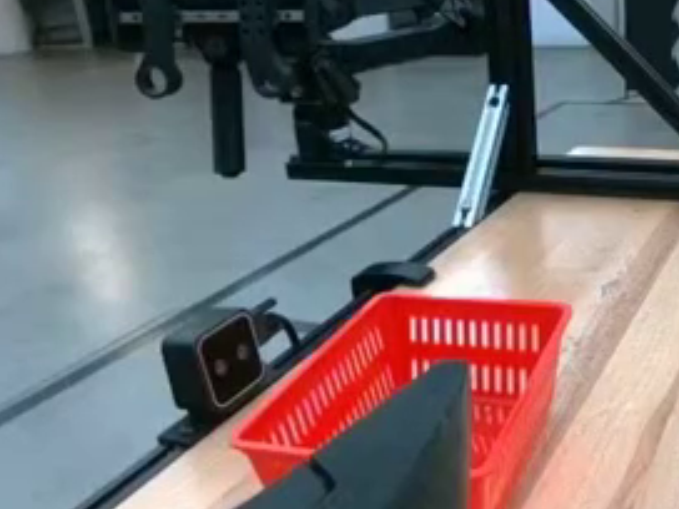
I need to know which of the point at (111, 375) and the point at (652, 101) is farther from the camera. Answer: The point at (111, 375)
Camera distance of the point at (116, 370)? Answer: Approximately 2.34 metres
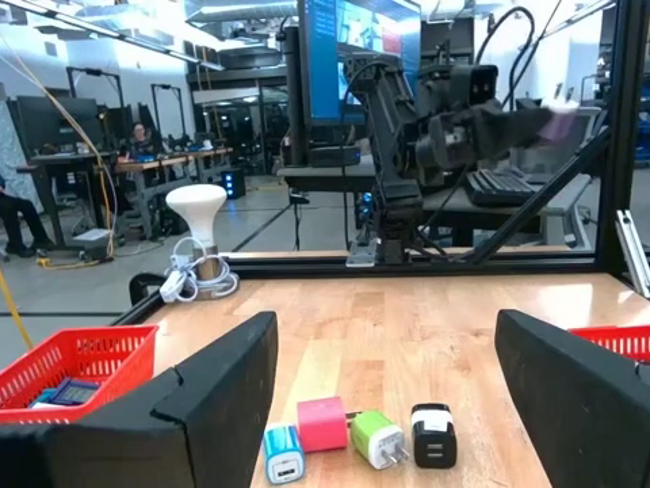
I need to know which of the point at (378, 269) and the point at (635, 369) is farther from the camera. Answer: The point at (378, 269)
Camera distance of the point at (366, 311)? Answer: Approximately 0.63 metres
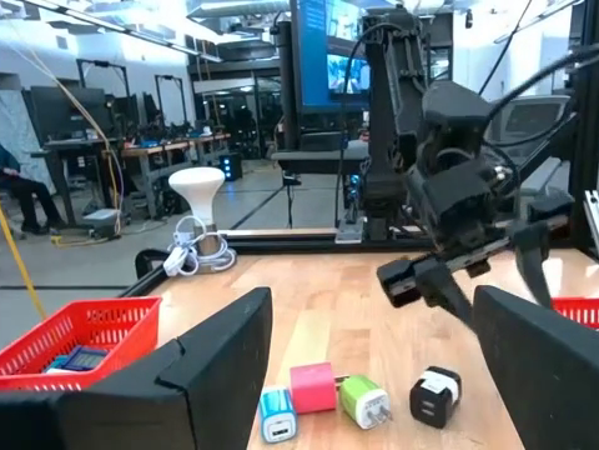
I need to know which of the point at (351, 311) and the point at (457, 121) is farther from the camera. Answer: The point at (351, 311)
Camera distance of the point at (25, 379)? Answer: Approximately 0.36 metres
